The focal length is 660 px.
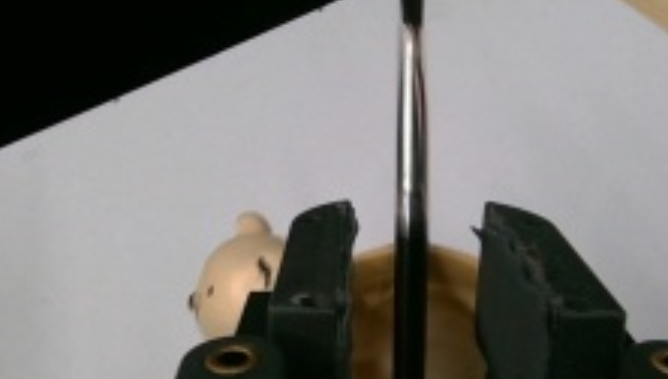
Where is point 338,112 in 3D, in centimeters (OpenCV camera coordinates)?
(0.2, -3.6, 31.3)

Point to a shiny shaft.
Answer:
[407, 118]

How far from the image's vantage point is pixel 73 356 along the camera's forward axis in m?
0.26

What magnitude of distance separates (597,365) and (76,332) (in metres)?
0.24

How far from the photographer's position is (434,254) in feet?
0.46

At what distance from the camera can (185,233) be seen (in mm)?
287

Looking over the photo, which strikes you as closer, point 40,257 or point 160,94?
point 40,257

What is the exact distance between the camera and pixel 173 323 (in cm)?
25.6

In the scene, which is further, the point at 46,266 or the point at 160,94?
the point at 160,94

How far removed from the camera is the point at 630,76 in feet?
0.91

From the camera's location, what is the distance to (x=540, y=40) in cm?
30.7

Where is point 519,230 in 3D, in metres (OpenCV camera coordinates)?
(0.027, 0.006, 0.094)

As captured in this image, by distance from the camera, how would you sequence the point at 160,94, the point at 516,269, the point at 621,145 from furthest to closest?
the point at 160,94 → the point at 621,145 → the point at 516,269

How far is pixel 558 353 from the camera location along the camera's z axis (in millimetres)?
73

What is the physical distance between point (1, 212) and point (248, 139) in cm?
13.1

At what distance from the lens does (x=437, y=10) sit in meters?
0.34

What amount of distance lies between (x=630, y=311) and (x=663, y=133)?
82 millimetres

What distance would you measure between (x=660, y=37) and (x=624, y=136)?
0.208 ft
